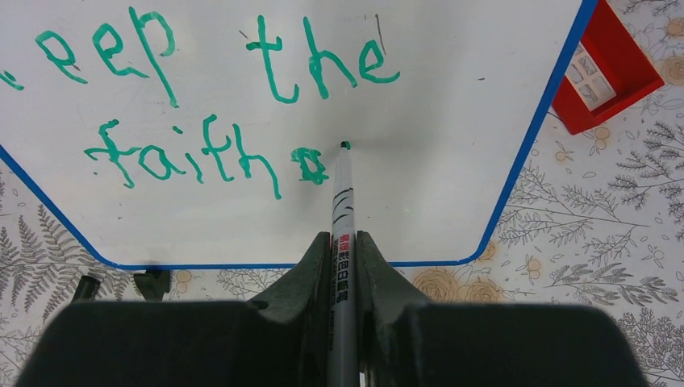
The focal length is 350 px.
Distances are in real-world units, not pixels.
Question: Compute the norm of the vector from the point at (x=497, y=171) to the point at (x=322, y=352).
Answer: Approximately 16 centimetres.

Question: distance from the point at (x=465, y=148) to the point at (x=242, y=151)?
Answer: Approximately 13 centimetres.

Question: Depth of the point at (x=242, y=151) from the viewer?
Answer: Approximately 20 centimetres.

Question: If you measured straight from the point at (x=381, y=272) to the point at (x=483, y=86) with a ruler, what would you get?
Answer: Approximately 12 centimetres.

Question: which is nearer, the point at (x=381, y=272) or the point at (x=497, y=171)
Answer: The point at (x=381, y=272).

